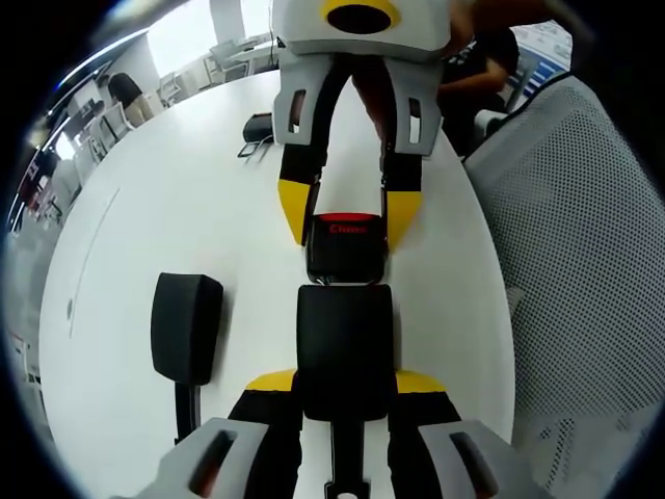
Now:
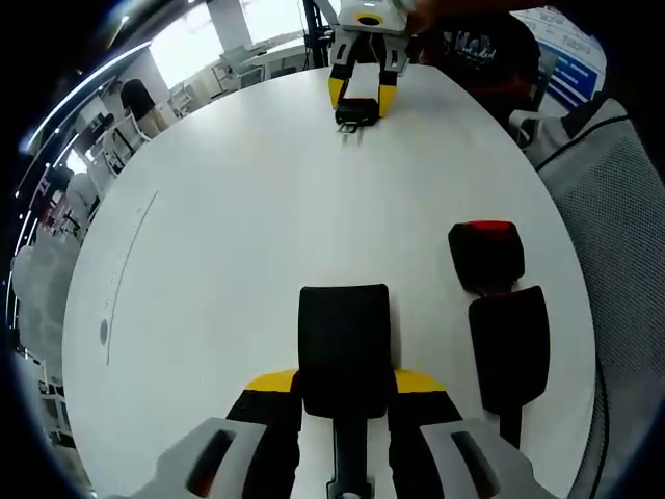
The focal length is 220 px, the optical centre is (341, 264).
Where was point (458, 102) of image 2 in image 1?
hidden
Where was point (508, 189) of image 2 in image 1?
hidden
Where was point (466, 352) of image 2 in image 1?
hidden
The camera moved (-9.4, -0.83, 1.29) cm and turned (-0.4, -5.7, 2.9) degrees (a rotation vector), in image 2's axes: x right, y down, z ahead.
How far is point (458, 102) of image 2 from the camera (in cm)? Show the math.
Match in image 1: hidden, so can't triangulate
Depth by eye ≈ 25.5 cm
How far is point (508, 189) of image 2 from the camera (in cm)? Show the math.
Match in image 1: hidden, so can't triangulate
Depth by eye ≈ 17.1 cm
